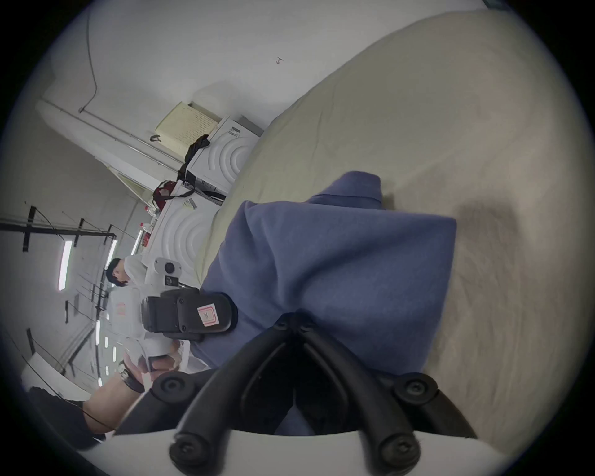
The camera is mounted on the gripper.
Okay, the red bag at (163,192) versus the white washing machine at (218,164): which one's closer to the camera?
The red bag

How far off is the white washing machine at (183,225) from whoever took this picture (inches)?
37.2 in

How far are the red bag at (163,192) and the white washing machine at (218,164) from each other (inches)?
16.4 in

